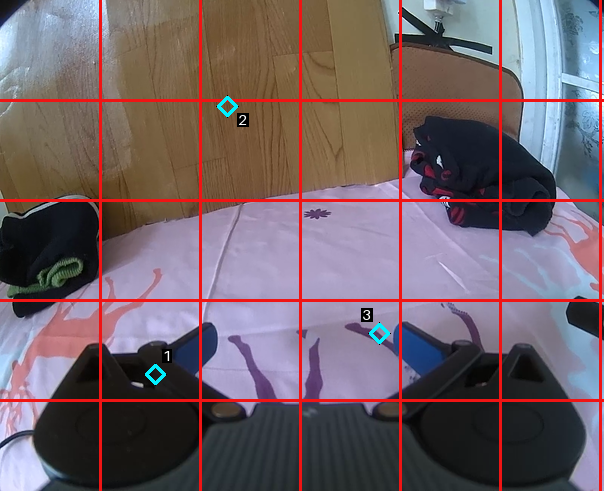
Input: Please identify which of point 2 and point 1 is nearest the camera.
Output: Point 1.
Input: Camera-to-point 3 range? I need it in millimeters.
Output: 193 mm.
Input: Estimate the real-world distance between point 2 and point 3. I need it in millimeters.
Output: 376 mm.
